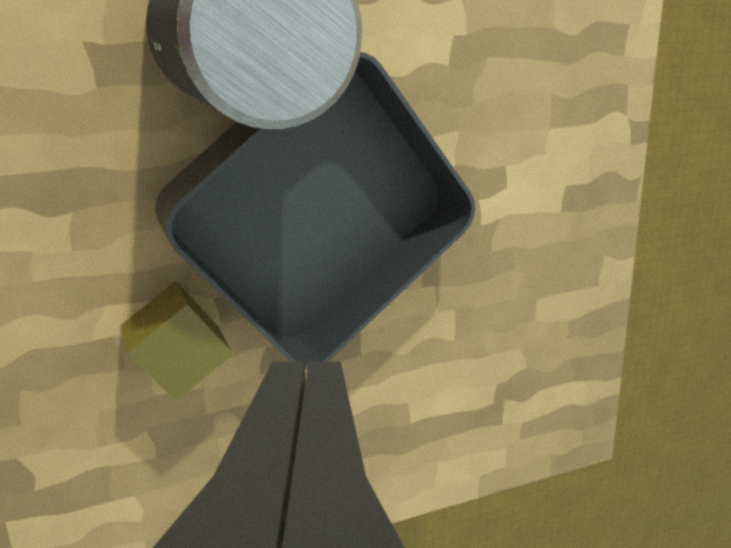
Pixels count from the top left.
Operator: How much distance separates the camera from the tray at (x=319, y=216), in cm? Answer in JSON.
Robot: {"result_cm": 42.5}
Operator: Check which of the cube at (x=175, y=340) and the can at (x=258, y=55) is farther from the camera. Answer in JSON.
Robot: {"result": "cube"}
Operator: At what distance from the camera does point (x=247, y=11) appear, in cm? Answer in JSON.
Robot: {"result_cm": 27.2}
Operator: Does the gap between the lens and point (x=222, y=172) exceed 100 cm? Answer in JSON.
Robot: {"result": false}
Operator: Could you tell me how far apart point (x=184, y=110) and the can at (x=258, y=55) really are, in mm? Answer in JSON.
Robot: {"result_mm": 115}
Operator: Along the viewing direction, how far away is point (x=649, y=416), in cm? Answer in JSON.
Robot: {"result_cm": 163.5}
